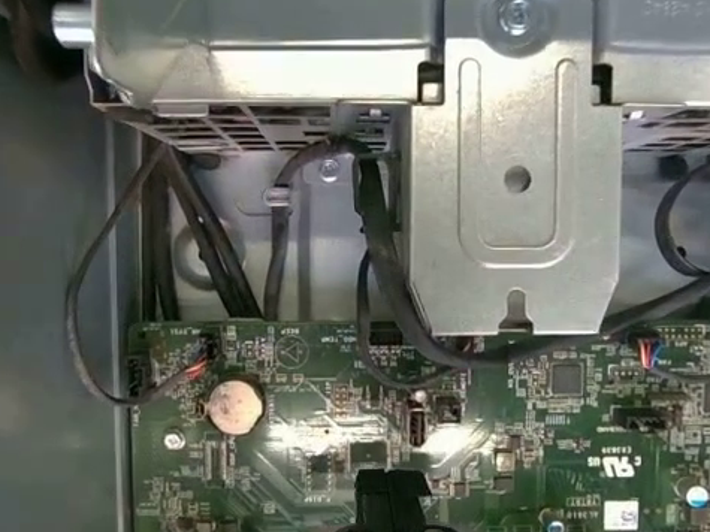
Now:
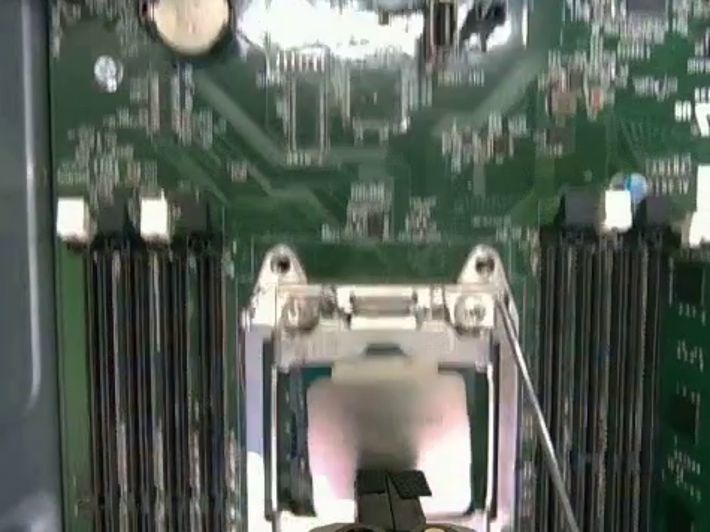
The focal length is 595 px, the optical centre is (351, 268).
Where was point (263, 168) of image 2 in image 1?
[287, 505]
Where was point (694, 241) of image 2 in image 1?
out of view
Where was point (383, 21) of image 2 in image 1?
[374, 405]
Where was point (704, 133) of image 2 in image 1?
[609, 476]
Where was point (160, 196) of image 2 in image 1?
[212, 523]
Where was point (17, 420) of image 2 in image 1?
out of view
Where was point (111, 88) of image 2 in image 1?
[176, 451]
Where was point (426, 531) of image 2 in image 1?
on the gripper
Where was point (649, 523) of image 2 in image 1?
out of view
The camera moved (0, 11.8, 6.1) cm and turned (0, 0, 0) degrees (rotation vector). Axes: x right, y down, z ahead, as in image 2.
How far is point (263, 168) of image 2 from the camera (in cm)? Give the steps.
In image 1: (287, 505)
Lens distortion: small
Without the rotation = (287, 505) rotated by (0, 0, 0) degrees = (287, 505)
Parallax in y = 505 - 168 = 337 px
Pixels from centre = 505 - 268 = 237 px
Depth = (focal length × move down - pixels from centre × move ahead) / parallax = (595 × 11.8 - 237 × 6.1) / 337 = (7021 - 1445.7) / 337 = 5575.3 / 337 = 16.5 cm
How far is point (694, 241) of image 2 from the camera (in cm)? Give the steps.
In image 1: out of view, so can't triangulate
Estimated depth ≈ 14.8 cm
